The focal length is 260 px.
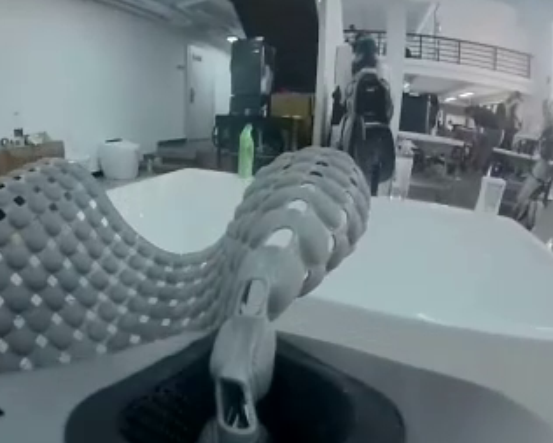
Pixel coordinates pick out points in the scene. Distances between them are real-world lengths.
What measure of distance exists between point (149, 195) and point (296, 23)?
12.846ft

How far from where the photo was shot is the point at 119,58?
3.010 metres

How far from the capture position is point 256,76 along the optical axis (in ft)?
11.162

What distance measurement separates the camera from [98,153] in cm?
309.0

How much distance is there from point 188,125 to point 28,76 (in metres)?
3.159

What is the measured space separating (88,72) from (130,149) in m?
1.212

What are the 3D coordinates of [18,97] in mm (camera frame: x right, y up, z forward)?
(-2766, 1302, 1890)

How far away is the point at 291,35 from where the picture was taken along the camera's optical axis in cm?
354.6

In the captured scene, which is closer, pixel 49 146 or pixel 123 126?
pixel 49 146

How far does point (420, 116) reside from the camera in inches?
120.88

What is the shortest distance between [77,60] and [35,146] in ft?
5.304

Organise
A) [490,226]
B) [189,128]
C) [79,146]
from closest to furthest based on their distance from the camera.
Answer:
1. [490,226]
2. [79,146]
3. [189,128]

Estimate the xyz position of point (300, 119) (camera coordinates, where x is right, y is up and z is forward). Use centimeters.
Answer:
(30.9, 126.3, 315.6)

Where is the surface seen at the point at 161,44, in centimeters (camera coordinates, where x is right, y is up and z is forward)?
(-191.3, 300.2, 366.1)

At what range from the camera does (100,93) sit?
2899 millimetres

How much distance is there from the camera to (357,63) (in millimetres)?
1844

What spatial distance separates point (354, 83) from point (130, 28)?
348.2cm

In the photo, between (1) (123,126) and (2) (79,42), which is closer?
(2) (79,42)

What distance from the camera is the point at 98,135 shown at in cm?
305.9

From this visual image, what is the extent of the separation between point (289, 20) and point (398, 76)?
193.2 centimetres

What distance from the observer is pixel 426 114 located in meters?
3.063

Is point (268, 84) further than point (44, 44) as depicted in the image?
Yes

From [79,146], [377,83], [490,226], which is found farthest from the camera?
[79,146]
